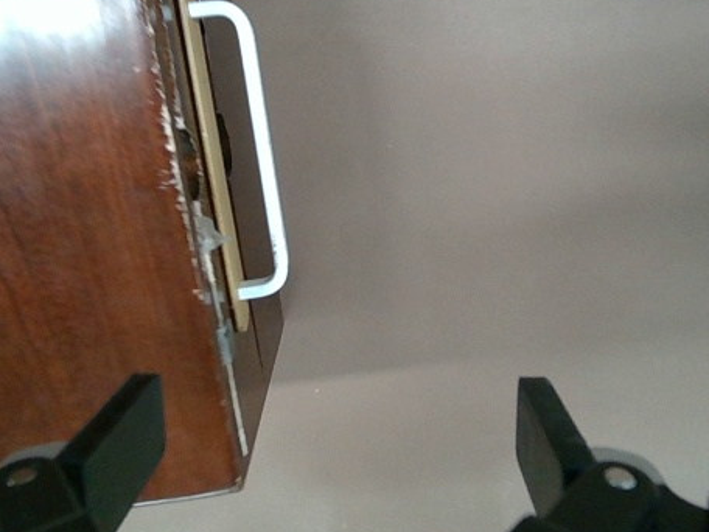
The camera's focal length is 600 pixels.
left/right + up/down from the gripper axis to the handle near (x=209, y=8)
Left: 7.8 centimetres, then up: 13.9 centimetres.
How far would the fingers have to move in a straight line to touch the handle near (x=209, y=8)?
Approx. 22.8 centimetres.
